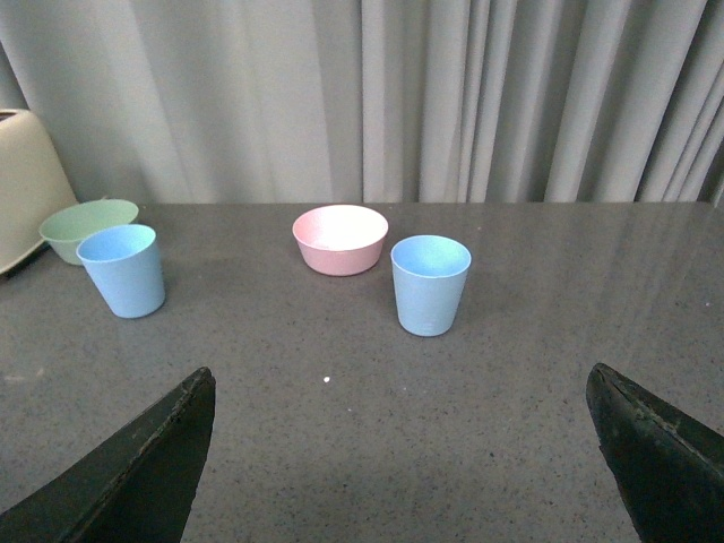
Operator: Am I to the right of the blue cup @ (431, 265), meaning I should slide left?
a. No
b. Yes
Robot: a
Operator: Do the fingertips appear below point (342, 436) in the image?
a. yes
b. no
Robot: b
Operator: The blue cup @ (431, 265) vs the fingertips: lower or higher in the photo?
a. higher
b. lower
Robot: a
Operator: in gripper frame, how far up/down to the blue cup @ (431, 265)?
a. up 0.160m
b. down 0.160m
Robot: b
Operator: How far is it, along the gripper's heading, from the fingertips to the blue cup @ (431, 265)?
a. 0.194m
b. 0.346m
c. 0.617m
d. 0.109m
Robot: b
